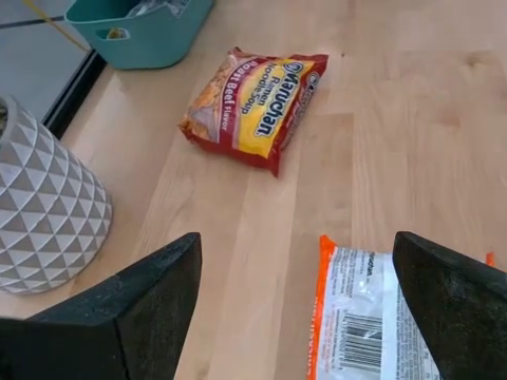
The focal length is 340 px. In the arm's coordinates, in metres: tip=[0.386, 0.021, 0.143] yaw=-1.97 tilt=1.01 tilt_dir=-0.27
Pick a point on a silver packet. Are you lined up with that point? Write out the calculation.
Silver packet: pixel (368, 318)
Going straight down, the gripper lands at: (326, 344)
Offset right in the picture ≈ 0.026 m
Offset up in the picture ≈ 0.012 m
Picture right, in the arm's axes = (cos(yaw), sin(yaw)) = (cos(-1.97), sin(-1.97)) = (-0.389, -0.921)
Picture up, in the arm's axes = (-sin(yaw), cos(yaw)) = (0.921, -0.389)
Move = offset right × picture right + offset up × picture up = 0.026 × (-0.389, -0.921) + 0.012 × (0.921, -0.389) = (0.001, -0.029) m
New position = tip + move = (0.386, 0.021) + (0.001, -0.029) = (0.387, -0.008) m
Length of the move = √(0.001² + (-0.029)²) = 0.029 m
Lined up (within 0.02 m)? 0.029 ≥ 0.02, so no
